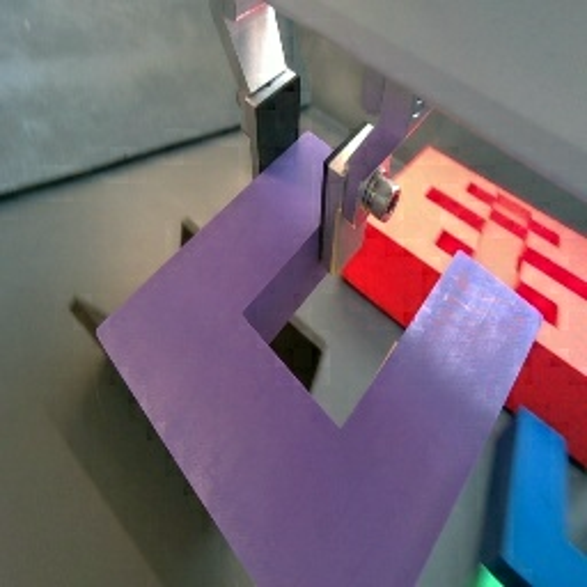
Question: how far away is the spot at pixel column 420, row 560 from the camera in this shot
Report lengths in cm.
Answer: 11.9 centimetres.

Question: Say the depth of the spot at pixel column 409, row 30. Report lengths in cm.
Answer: 9.3 centimetres.

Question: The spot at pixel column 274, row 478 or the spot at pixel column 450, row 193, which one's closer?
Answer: The spot at pixel column 274, row 478.

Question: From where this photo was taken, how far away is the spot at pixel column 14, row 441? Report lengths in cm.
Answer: 18.4 centimetres.

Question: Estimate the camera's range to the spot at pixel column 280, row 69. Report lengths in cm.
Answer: 19.1 centimetres.

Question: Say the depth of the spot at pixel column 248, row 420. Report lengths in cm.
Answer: 14.2 centimetres.

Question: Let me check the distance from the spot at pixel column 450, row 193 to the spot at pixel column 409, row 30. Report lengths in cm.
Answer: 33.3 centimetres.

